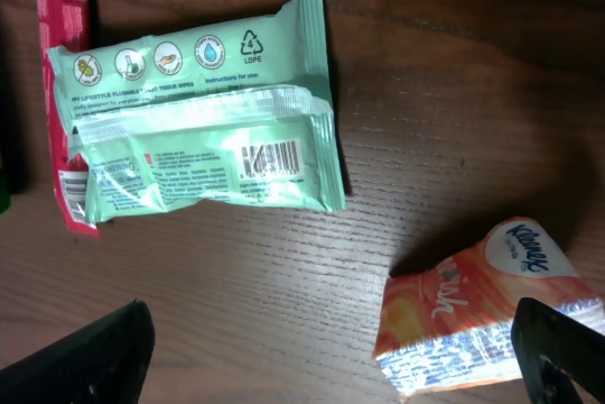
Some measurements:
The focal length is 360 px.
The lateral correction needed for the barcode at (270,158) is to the left.
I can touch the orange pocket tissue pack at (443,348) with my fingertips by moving 3.8 cm right, 2.2 cm down and 1.6 cm forward.
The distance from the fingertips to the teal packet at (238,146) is 8.9 cm.
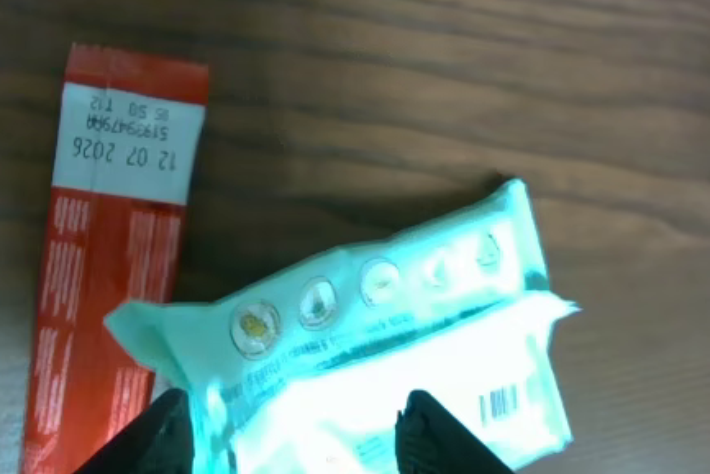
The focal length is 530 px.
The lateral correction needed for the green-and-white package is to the right.
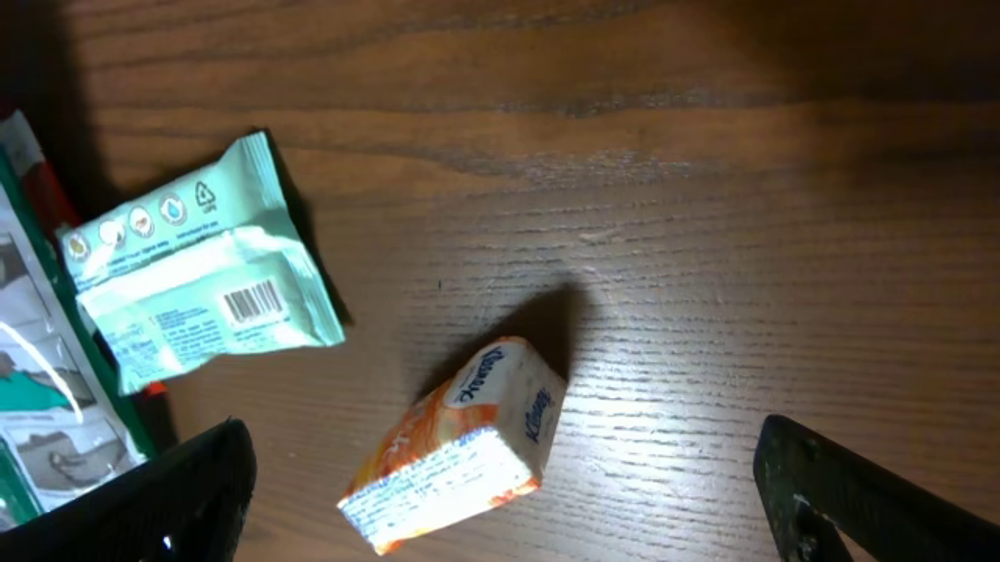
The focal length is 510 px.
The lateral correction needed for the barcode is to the left.
